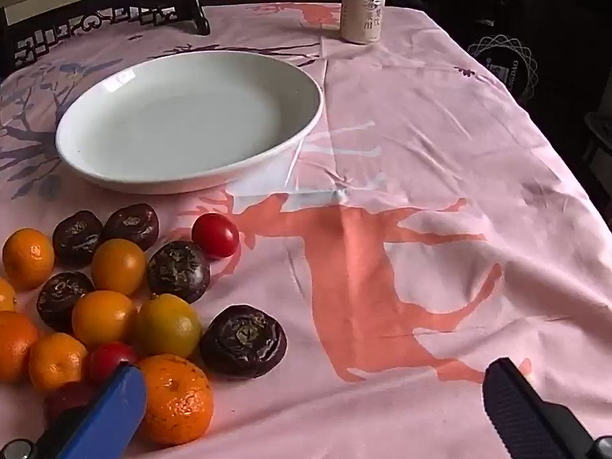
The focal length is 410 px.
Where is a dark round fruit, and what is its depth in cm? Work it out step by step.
Location: (243, 342)
Opposite edges: (210, 324), (276, 365)
Size in the image = √((276 − 210)² + (365 − 324)²) = 78 px
Actual size ≈ 4.1 cm
Distance = focal length × actual size / size in the image = 410 × 4.1 / 78 = 21.6 cm
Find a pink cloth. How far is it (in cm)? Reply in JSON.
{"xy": [426, 242], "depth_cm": 27.5}
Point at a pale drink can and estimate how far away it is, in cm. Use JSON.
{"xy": [363, 0], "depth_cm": 50.7}
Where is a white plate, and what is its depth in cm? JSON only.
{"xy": [181, 122], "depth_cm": 36.7}
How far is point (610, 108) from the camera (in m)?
1.20
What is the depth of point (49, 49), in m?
0.56
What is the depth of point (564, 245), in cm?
27.6
